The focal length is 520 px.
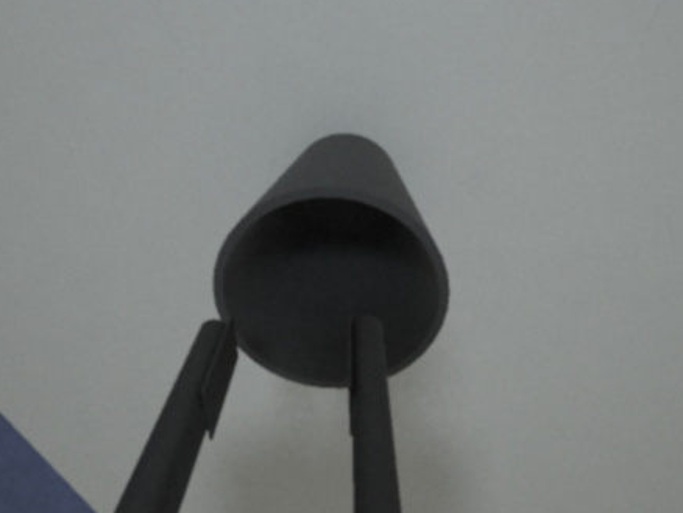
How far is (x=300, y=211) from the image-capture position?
239 mm

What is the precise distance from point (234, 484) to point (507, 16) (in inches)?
12.32

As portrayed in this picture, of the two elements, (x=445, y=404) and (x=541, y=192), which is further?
(x=445, y=404)

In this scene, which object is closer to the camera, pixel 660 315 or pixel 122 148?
pixel 122 148

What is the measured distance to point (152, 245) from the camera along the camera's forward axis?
0.262 m

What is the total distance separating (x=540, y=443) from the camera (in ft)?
1.027

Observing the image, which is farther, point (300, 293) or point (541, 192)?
point (541, 192)

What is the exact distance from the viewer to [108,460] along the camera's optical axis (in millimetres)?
339

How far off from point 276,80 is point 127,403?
0.213 metres

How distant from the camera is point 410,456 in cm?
32.3

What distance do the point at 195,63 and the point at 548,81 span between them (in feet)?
0.491

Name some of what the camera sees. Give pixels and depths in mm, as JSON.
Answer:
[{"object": "cup", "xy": [331, 265], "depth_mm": 225}]

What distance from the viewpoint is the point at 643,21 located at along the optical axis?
0.663ft

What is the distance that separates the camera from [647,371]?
0.931 feet

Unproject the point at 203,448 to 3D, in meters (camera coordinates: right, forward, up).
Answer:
(-0.086, 0.329, -0.120)

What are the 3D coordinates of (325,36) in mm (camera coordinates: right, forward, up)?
(-7, 211, 91)

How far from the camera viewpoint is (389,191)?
6.03 inches

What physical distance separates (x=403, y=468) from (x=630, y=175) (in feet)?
0.711
